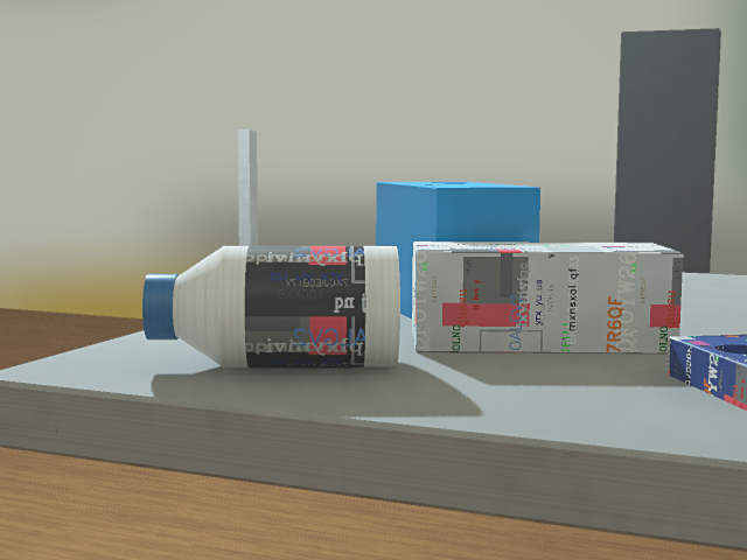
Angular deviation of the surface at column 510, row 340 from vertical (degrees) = 0°
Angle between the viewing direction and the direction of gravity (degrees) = 83°
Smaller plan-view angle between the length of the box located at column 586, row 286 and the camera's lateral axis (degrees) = 0°
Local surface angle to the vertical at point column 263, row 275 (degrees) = 38°
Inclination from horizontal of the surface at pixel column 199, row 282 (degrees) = 59°
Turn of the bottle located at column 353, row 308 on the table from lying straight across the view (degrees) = 3°
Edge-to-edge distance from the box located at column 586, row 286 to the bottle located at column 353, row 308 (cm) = 1.3 centimetres
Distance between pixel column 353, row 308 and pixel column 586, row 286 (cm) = 12.8 centimetres
